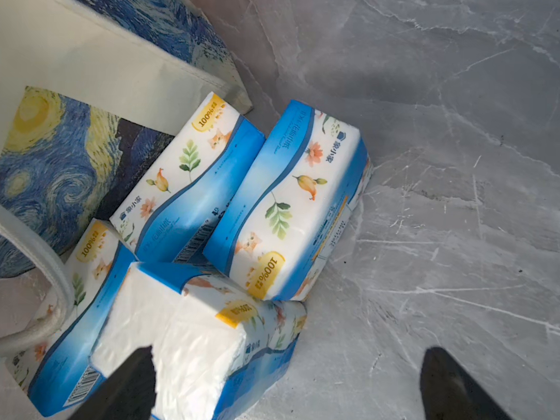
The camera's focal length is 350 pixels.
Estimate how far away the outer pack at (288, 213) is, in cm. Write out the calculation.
True size: about 12.9 cm
Endpoints: (246, 289), (340, 121)
Size in pixels = sqrt((340 - 246)^2 + (289 - 121)^2) = 193 px
Distance = focal length * true size / size in pixels = 350 * 12.9 / 193 = 23.4 cm
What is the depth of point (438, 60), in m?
0.334
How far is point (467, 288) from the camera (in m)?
0.278
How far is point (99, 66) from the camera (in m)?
0.244
